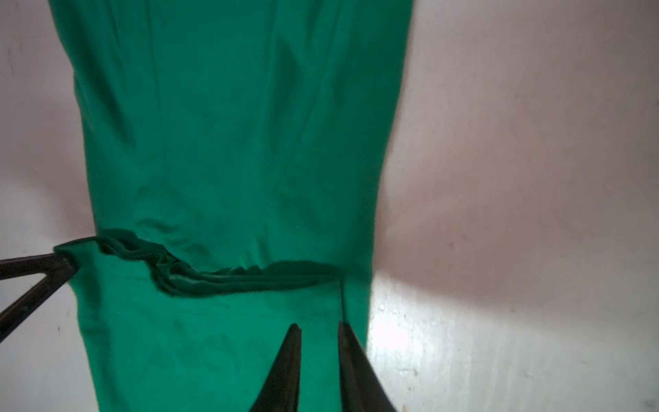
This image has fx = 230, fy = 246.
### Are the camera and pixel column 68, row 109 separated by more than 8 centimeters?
yes

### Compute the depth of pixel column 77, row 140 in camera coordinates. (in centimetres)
roughly 19.3 centimeters

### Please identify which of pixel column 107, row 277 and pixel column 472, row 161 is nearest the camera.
pixel column 472, row 161

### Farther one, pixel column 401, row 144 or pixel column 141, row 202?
pixel column 141, row 202

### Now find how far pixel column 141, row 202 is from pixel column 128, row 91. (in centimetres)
roughly 6.9 centimeters

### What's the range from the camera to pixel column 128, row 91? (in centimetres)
roughly 15.3 centimeters

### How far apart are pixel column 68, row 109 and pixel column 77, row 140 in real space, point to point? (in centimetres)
roughly 2.5 centimeters

